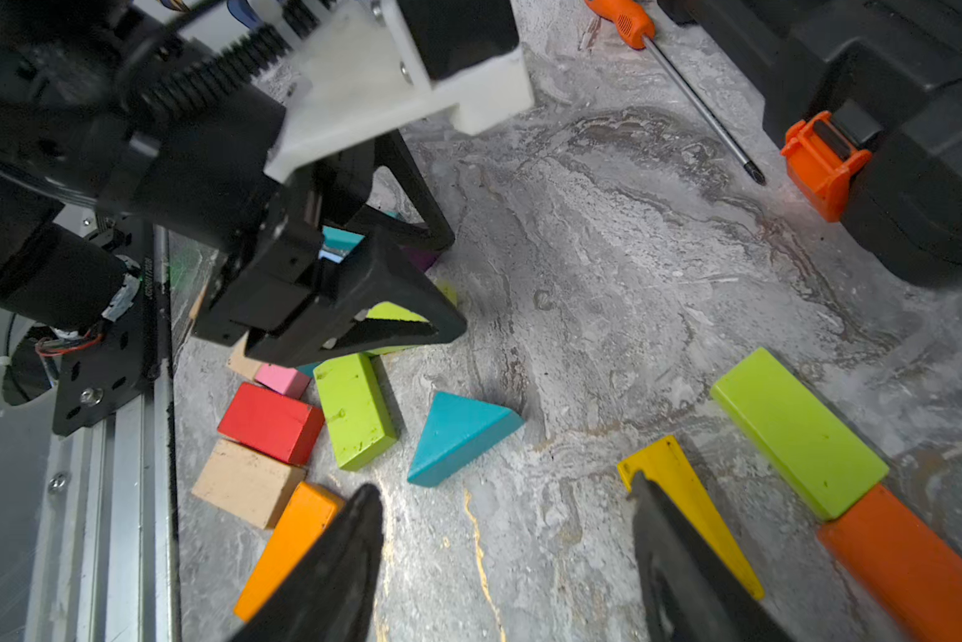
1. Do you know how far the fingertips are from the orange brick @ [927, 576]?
6.4 inches.
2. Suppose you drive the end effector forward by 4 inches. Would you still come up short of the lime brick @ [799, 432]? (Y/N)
N.
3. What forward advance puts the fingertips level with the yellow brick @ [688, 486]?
2.3 inches.
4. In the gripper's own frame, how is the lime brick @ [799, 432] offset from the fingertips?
Right: 4.7 inches, down: 1.9 inches and forward: 2.6 inches.
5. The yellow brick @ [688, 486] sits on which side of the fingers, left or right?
Right.
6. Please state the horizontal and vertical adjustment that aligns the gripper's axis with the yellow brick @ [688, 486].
Right: 2.9 inches and down: 2.7 inches.
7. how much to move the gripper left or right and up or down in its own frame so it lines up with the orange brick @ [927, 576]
Right: 5.7 inches and down: 2.7 inches.
